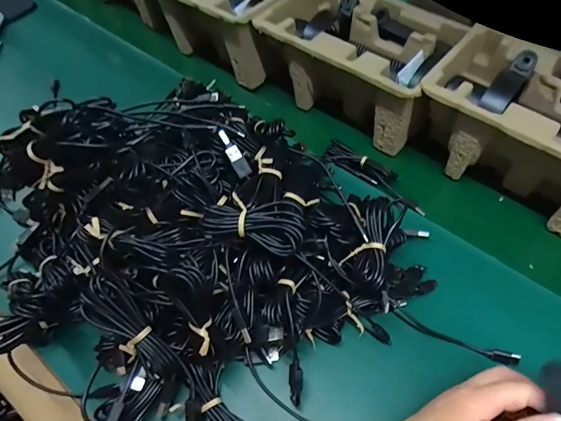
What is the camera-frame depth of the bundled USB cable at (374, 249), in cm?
35.1
